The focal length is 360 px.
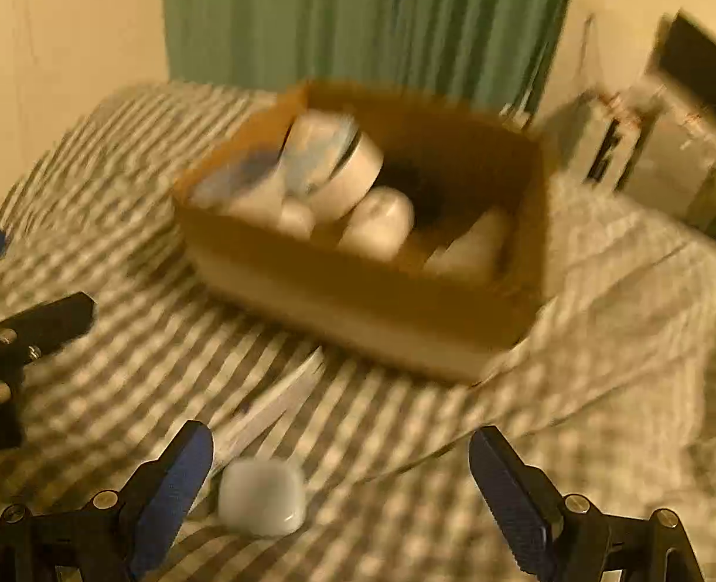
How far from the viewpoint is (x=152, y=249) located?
278mm

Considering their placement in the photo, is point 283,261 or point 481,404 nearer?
point 283,261

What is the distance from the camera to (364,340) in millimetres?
223

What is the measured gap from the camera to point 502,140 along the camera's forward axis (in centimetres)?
26.9

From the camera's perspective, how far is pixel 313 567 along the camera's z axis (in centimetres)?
14.2

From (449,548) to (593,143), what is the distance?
1.799 m

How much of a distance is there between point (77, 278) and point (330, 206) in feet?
0.715

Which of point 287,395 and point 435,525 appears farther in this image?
point 287,395

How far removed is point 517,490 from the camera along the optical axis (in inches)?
3.00

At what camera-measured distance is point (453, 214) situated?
12.99 inches

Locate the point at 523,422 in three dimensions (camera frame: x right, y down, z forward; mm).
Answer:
(110, 83, 208)

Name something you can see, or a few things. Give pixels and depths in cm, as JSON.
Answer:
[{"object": "white pen-like stick", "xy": [279, 403], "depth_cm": 20.5}, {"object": "brown cardboard box", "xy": [377, 298], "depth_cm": 18.3}, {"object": "small white rounded case", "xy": [261, 495], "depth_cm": 17.4}]

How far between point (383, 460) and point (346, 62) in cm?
178.2

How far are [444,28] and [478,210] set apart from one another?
2.043 meters

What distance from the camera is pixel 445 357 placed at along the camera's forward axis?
0.206 meters

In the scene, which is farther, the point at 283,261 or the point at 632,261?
the point at 632,261

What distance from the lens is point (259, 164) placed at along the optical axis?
0.205m

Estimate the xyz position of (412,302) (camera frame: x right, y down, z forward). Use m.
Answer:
(0.026, 0.005, 0.175)
